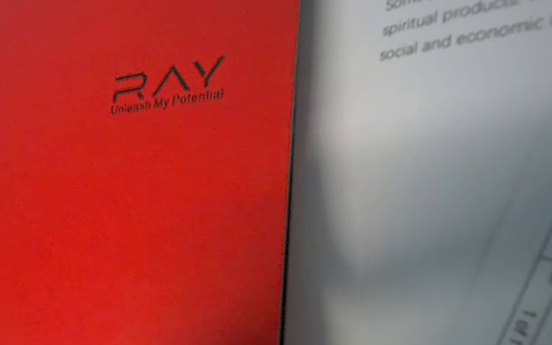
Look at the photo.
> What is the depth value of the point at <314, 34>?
The depth of the point at <314, 34> is 137 millimetres.
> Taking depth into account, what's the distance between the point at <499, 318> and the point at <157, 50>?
The point at <157, 50> lies at a distance from the point at <499, 318> of about 119 millimetres.
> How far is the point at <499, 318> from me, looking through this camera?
In this image, the depth of the point at <499, 318> is roughly 97 millimetres.
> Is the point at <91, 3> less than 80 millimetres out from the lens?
No
